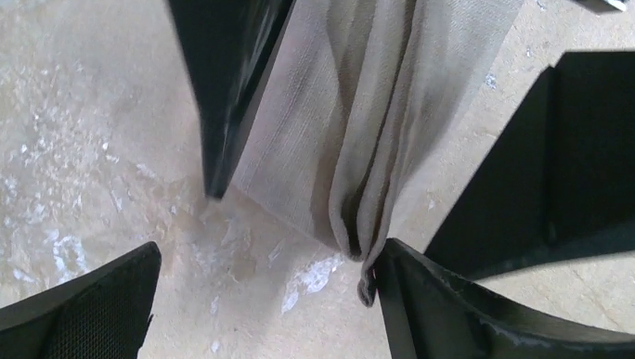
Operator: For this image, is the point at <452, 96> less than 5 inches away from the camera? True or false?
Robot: False.
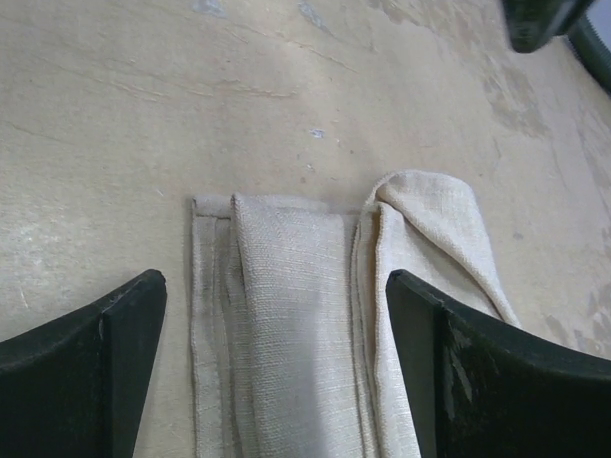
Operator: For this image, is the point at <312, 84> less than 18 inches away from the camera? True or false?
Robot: True.
